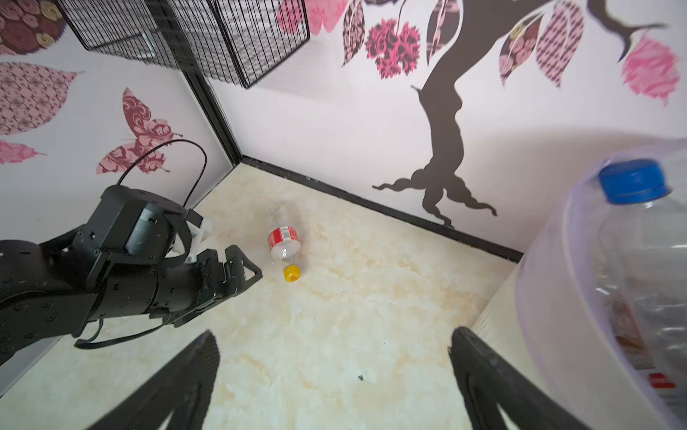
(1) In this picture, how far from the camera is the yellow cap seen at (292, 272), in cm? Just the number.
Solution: 45.0
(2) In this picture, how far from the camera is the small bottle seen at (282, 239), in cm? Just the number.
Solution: 47.3
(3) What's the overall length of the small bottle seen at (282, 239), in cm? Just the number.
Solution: 15.3
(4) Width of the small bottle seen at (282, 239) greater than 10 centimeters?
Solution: no
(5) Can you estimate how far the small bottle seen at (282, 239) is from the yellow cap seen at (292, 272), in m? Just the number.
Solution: 0.063
